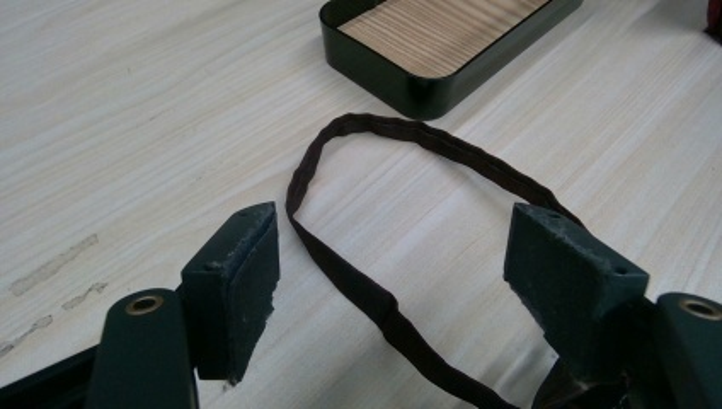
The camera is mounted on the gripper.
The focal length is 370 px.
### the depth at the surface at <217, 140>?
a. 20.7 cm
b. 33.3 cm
a

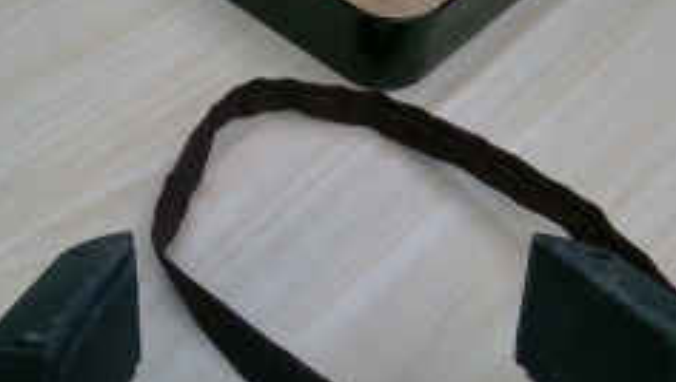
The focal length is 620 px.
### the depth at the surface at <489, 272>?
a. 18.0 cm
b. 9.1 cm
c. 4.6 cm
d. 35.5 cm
a

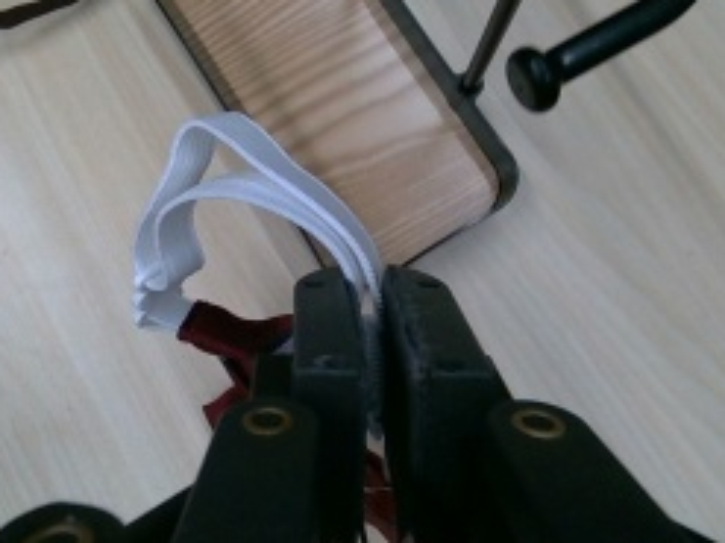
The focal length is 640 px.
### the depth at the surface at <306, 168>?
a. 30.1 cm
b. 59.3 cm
a

